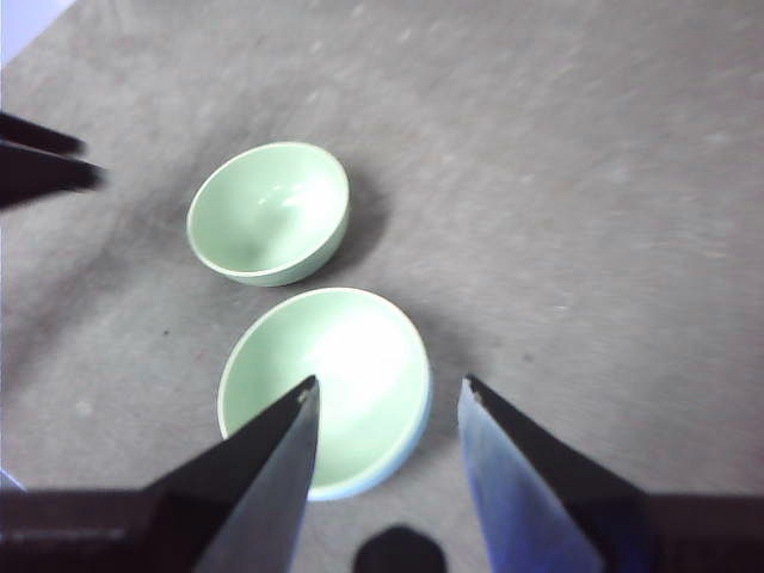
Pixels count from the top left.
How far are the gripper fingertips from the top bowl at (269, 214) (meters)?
0.39
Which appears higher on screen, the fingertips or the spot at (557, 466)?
the fingertips
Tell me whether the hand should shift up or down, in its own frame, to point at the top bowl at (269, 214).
down
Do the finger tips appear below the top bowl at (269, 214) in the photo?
yes
